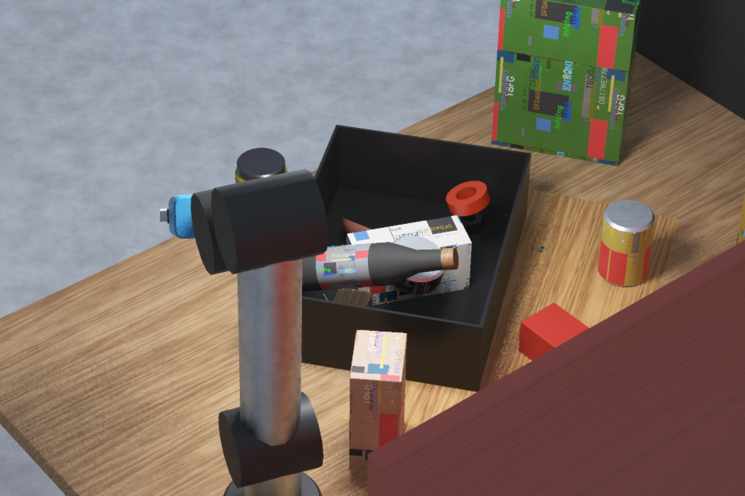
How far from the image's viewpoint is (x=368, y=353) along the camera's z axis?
2.509 m

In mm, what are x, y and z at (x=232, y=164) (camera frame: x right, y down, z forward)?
(-313, -186, 4354)

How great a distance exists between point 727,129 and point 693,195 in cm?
19.1

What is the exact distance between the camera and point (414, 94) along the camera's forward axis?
179.87 inches

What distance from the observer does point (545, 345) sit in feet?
8.845

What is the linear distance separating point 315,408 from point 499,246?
17.24 inches

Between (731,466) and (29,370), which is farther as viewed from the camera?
(29,370)

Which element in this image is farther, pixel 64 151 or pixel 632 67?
pixel 64 151

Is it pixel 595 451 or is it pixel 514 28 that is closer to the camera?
pixel 595 451

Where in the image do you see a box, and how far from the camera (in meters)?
(375, 393), 2.486 meters

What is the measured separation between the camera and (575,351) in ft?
6.263

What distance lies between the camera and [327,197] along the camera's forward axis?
2.963 metres

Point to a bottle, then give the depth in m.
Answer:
(372, 265), 2.655 m

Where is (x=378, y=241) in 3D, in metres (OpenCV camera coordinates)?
(0.008, -0.009, 2.796)

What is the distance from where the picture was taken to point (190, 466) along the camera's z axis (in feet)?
8.451

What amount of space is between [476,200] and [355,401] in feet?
1.488

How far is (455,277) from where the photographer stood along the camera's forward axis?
9.289 ft

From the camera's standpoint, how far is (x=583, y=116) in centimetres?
304.6

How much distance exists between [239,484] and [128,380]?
1.216 ft
